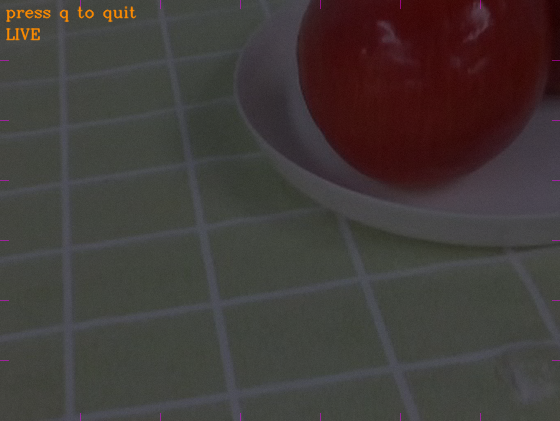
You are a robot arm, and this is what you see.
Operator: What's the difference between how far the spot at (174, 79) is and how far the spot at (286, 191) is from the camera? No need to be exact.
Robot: Approx. 7 centimetres
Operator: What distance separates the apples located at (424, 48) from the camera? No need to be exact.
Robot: Approx. 31 centimetres
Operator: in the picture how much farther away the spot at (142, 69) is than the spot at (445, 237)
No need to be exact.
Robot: Approx. 12 centimetres
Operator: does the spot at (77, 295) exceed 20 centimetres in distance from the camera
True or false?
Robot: True
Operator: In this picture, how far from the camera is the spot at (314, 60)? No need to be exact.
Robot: Approx. 33 centimetres
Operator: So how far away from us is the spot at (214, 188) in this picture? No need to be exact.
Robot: Approx. 37 centimetres
